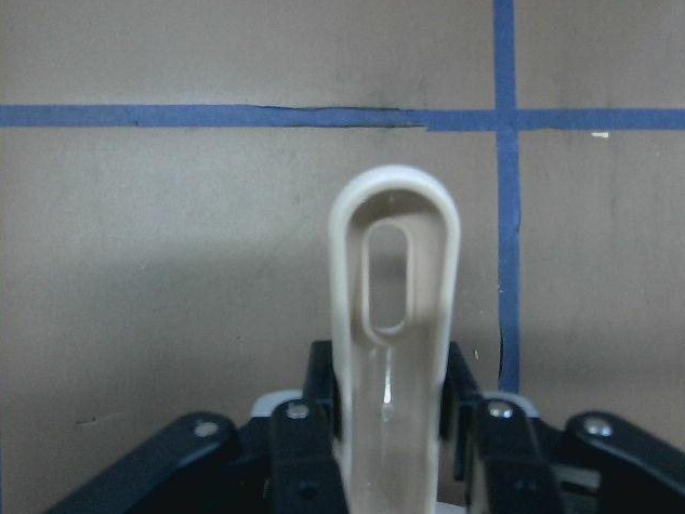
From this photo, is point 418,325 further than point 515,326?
No

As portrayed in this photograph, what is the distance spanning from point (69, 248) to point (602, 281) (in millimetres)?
253

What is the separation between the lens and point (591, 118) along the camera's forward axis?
0.777 ft

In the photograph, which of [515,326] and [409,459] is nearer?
[409,459]

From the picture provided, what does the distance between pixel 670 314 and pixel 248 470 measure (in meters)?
0.221

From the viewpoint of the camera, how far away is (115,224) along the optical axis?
0.782 ft

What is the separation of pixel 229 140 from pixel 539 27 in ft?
0.518

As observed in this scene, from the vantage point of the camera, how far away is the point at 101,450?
233 millimetres

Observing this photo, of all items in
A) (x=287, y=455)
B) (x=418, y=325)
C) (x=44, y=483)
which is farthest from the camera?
(x=44, y=483)

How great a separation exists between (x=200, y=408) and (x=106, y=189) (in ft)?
0.370

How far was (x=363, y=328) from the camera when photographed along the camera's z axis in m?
0.153

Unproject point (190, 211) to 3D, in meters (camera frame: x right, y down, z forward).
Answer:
(-0.072, -0.022, 0.240)

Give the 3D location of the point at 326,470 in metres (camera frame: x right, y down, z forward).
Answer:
(-0.003, 0.037, 0.087)

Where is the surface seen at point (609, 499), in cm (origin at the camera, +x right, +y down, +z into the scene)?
(5.4, 4.9, 10.1)

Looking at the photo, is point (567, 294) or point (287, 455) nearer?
point (287, 455)

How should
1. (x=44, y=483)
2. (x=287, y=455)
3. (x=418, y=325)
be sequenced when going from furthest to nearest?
(x=44, y=483) > (x=418, y=325) > (x=287, y=455)

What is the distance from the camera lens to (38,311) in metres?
0.235

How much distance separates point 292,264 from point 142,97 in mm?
109

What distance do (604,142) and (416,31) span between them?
0.344 feet

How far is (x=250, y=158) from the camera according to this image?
0.241 metres

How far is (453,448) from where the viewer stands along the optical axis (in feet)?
0.414

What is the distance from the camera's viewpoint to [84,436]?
23.3 centimetres

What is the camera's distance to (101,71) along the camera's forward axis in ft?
0.797
